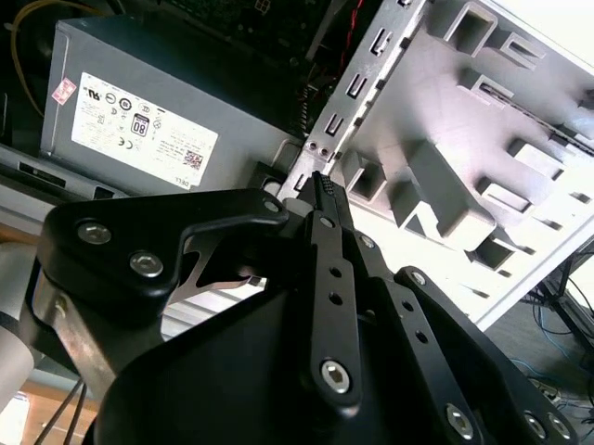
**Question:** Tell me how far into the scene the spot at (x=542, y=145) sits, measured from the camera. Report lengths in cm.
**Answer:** 35.7 cm.

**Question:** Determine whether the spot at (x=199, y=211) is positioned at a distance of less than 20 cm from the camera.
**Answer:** Yep.

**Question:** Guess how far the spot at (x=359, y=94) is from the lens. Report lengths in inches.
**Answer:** 7.1 in.

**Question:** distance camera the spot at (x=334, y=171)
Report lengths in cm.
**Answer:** 38.6 cm.

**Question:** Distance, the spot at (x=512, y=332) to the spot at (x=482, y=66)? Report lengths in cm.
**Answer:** 172.2 cm.

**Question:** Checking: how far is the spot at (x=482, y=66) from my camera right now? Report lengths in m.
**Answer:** 0.323 m.

